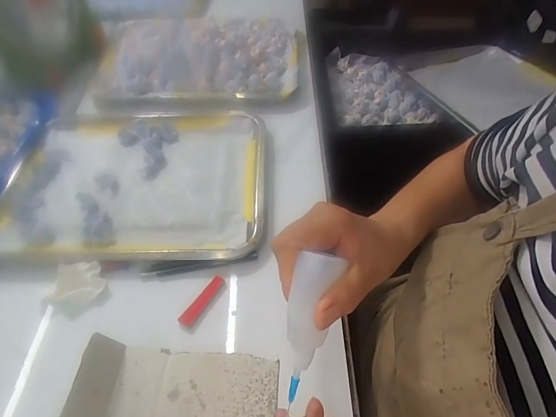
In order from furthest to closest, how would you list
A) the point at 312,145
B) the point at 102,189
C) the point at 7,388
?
the point at 312,145, the point at 102,189, the point at 7,388

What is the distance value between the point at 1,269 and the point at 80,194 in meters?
0.122

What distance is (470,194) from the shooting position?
33.0 centimetres

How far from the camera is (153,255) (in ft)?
1.318

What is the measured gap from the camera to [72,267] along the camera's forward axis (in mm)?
390

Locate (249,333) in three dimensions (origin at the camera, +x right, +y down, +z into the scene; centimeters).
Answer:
(-2.9, 13.1, 35.8)

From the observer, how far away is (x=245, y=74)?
0.605m

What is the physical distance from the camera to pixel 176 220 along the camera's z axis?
1.463 ft

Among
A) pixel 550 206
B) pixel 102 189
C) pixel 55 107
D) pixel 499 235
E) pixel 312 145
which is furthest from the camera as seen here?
pixel 55 107

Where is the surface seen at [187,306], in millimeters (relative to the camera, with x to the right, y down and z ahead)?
(-102, 110, 387)

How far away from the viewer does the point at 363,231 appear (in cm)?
25.5

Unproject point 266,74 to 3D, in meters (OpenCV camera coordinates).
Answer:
(-0.020, -0.236, 0.627)

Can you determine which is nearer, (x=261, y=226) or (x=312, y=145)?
(x=261, y=226)

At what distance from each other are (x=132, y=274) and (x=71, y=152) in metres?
0.245

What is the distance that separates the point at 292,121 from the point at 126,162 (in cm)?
26.1

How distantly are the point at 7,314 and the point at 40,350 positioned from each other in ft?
0.197

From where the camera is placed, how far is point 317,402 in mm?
256

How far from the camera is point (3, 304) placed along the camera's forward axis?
1.240ft

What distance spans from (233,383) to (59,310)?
207 mm

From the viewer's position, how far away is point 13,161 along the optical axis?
0.490 metres

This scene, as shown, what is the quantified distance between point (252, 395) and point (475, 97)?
77.9 cm

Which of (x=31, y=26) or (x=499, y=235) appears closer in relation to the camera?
(x=499, y=235)

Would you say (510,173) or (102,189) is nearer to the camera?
(510,173)
